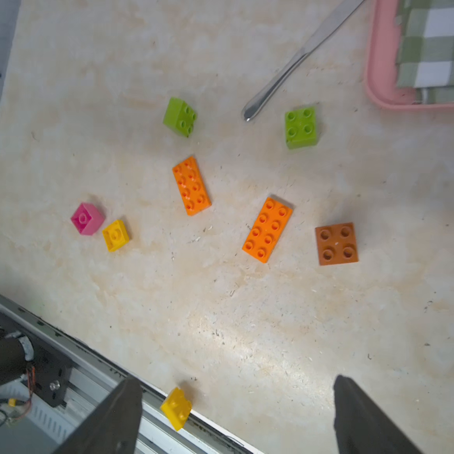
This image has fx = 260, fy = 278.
Query: which direction should the robot hand go, and how much, to face the pink tray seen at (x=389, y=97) straight on
[A] 14.9 centimetres to the left, 8.4 centimetres up [B] 14.9 centimetres to the left, 8.4 centimetres down [C] 14.9 centimetres to the right, 8.4 centimetres up [D] 14.9 centimetres to the right, 8.4 centimetres down
Result: C
Query: Gripper needs to face the lime green brick seen at (x=179, y=118). What's the shift across and up/down?
[A] 7.3 centimetres to the right, 6.2 centimetres down [B] 7.3 centimetres to the left, 6.2 centimetres down [C] 7.3 centimetres to the right, 6.2 centimetres up [D] 7.3 centimetres to the left, 6.2 centimetres up
Result: D
Query: Give me the range from the camera to the lime green brick seen at (x=179, y=118).
[A] 46.5 centimetres [B] 68.8 centimetres [C] 31.5 centimetres [D] 21.3 centimetres
Result: C
Query: Euclidean distance, fingertips → the orange brick seen at (x=275, y=214)?
[A] 29.8 centimetres [B] 21.0 centimetres [C] 10.4 centimetres [D] 14.8 centimetres
Result: B
Query: I want to know how far the pink tray is from the camera.
[A] 5.7 centimetres [B] 12.2 centimetres [C] 55.9 centimetres [D] 26.1 centimetres
Result: D
